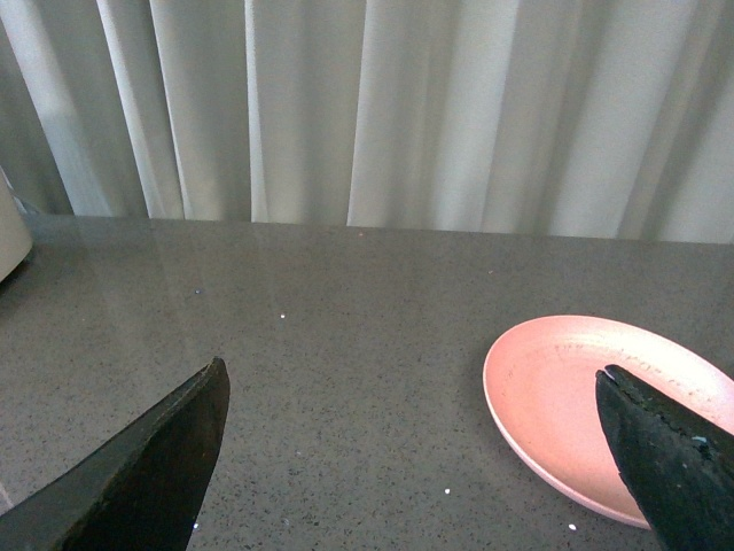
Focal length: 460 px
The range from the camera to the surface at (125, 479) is 2.6 inches.
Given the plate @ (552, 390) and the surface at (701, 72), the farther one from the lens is the surface at (701, 72).
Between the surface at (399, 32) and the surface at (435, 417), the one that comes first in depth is the surface at (435, 417).
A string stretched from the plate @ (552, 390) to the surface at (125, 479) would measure 16.5 inches.
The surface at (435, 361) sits 18.2 inches from the camera.
